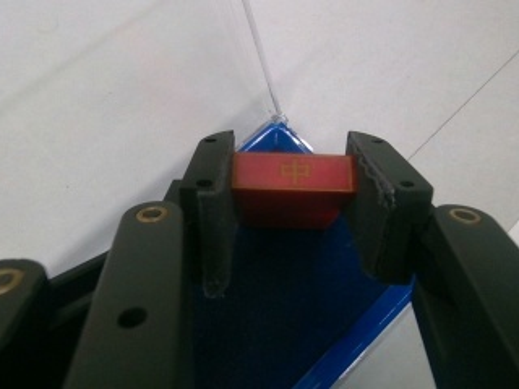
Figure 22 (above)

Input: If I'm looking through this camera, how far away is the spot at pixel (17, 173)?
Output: 15.4 centimeters
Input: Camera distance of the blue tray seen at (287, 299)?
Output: 12.3 centimeters
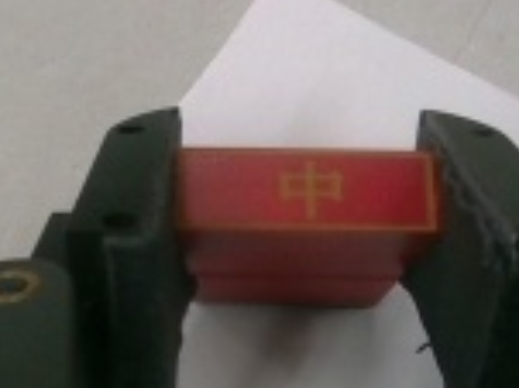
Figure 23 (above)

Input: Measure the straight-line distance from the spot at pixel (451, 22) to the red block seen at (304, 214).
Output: 6.7 centimeters
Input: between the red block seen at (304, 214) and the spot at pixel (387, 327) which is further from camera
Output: the spot at pixel (387, 327)
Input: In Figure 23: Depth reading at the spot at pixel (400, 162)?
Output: 10.5 centimeters
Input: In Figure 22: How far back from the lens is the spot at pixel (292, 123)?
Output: 16.0 centimeters
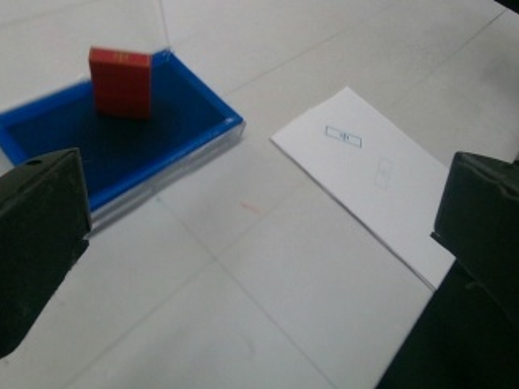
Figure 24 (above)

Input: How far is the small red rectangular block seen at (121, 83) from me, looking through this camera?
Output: 19.6 centimeters
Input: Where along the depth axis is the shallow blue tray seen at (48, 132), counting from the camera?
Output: 19.9 centimeters
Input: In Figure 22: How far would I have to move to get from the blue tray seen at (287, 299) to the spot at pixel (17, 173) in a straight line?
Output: 12.8 centimeters
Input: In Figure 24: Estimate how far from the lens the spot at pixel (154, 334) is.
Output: 17.2 centimeters
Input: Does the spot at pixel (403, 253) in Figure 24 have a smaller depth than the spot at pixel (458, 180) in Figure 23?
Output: no
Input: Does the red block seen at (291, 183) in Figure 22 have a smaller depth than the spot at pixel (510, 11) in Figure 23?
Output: yes
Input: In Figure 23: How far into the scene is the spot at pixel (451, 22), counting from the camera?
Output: 14.8 centimeters
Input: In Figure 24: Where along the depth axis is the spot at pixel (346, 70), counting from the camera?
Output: 33.1 centimeters
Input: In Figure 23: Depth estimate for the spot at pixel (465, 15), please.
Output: 14.9 centimeters
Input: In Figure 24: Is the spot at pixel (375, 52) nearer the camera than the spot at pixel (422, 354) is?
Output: no
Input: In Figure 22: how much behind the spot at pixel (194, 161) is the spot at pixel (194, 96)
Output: 7.1 centimeters
